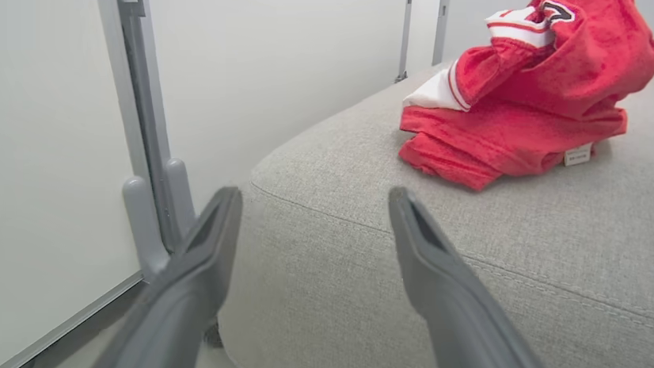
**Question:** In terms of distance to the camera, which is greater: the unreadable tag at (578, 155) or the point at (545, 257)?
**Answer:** unreadable tag at (578, 155)

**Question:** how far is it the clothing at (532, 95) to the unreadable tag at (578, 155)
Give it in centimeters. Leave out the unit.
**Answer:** 8.4

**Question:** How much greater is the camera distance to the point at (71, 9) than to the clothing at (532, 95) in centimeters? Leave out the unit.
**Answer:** 15.1

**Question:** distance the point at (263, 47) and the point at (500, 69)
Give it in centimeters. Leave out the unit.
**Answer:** 58.1

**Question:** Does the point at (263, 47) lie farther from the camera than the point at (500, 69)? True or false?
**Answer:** true

